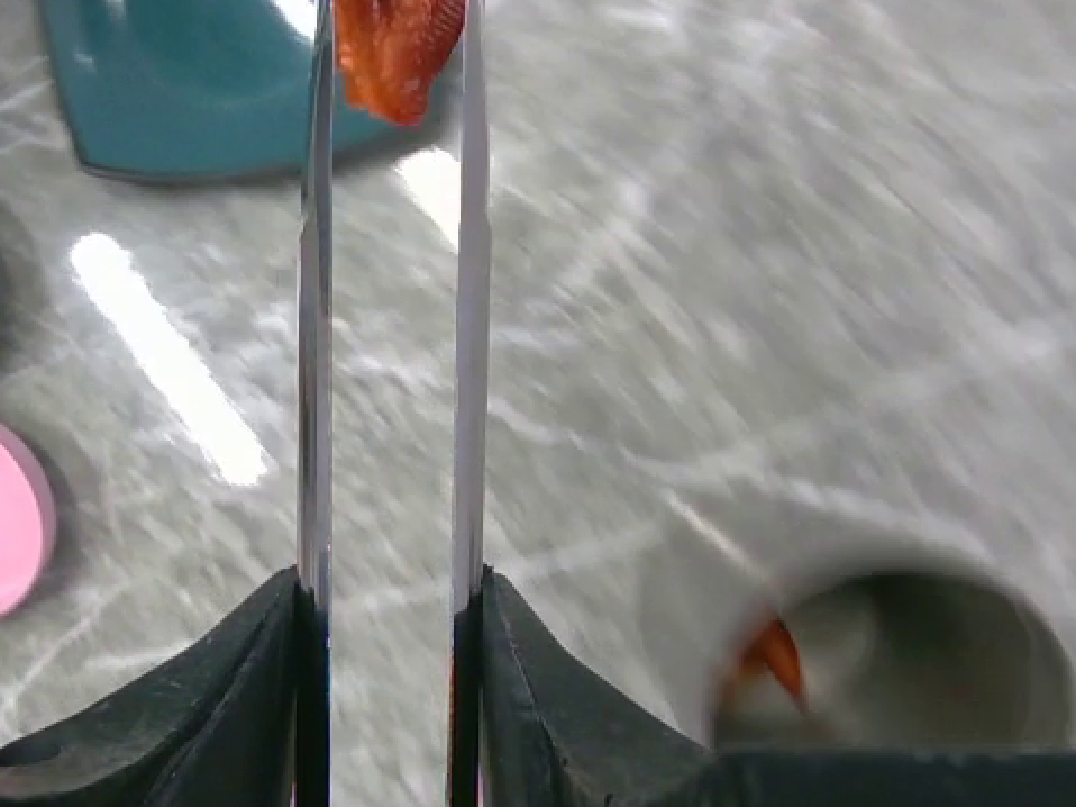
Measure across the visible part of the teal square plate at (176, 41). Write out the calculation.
True size ≈ 11.9 cm
Edges: (52, 64), (308, 64)
Size in the image = 308 - 52 = 256 px
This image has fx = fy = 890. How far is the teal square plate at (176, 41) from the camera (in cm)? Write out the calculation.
Distance = focal length * true size / size in the image = 890 * 11.9 / 256 = 41.4 cm
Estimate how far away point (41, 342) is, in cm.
43.5
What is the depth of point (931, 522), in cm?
38.9
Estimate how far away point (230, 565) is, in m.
0.432
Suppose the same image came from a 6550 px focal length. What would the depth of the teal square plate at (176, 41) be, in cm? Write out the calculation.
Distance = focal length * true size / size in the image = 6550 * 11.9 / 256 = 304.5 cm
